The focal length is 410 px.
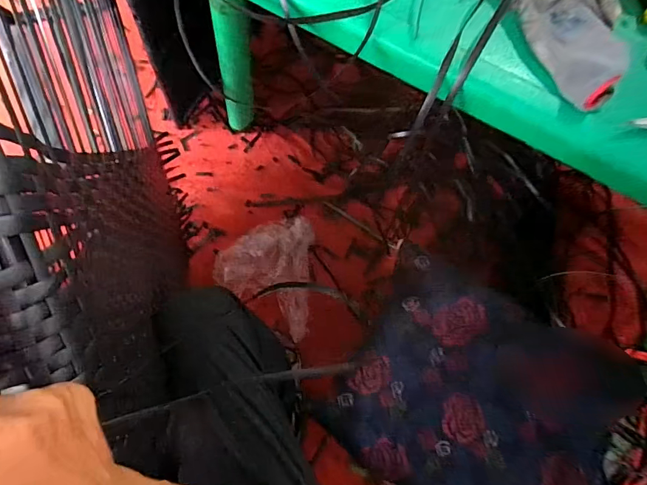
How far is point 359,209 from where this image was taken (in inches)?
38.20

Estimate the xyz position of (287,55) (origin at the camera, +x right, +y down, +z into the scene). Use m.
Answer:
(-0.089, -0.432, 1.004)

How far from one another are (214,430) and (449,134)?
2.752 ft

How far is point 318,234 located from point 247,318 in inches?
17.88

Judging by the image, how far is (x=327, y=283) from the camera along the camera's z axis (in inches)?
35.94

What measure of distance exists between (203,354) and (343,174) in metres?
0.62

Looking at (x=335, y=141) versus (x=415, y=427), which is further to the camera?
(x=335, y=141)

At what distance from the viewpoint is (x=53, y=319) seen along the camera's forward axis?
19.7 centimetres

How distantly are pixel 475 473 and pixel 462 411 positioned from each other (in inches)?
3.04

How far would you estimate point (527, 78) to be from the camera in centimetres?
48.9

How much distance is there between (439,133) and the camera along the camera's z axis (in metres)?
1.02

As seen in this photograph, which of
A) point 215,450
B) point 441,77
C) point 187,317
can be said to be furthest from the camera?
point 441,77

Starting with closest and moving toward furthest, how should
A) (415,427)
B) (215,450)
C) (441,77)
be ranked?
(215,450) < (441,77) < (415,427)

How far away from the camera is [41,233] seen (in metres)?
0.20

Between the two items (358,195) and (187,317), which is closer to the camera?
(187,317)

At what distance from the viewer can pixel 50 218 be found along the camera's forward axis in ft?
0.68

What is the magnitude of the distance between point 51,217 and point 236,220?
708 millimetres

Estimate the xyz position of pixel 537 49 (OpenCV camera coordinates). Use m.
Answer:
(0.224, -0.203, 0.493)

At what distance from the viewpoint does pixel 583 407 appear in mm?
982

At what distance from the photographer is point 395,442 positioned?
53.4cm

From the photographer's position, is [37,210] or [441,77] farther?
[441,77]

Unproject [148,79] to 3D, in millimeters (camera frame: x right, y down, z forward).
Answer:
(-416, -383, 976)
